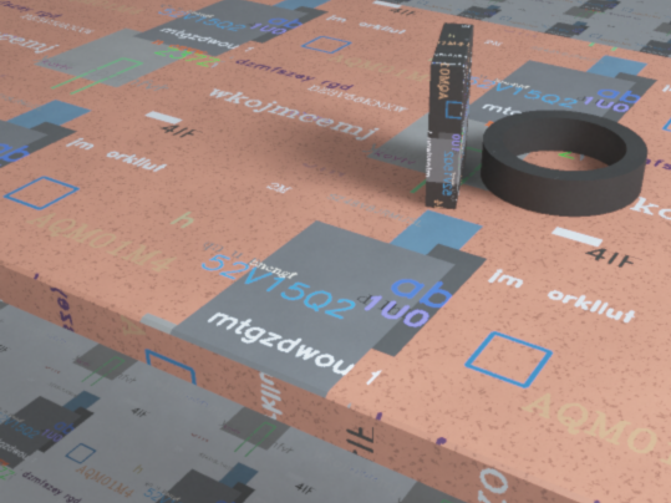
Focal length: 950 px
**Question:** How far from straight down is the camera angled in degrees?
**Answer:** 58°

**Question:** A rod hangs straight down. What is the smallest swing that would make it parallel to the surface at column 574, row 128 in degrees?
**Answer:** 0°

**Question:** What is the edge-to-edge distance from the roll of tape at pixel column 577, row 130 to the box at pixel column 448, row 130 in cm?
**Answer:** 1.1 centimetres

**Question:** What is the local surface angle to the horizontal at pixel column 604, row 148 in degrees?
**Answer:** 90°

